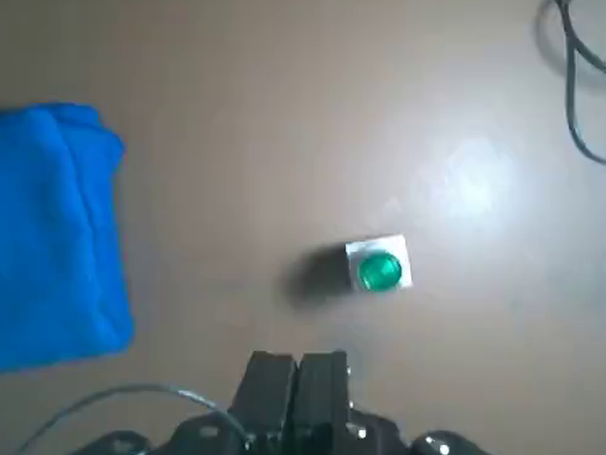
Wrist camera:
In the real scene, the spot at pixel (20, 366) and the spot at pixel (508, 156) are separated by 14.6 inches, point to point.
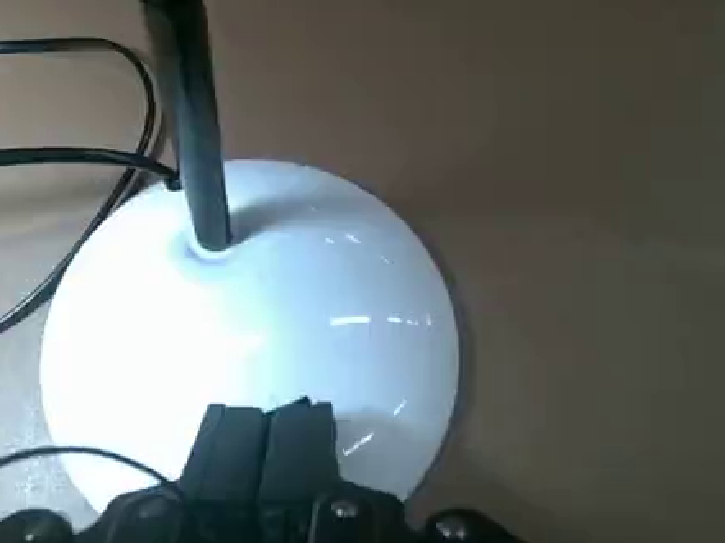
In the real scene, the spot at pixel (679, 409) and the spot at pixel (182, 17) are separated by 8.2 inches, point to point.
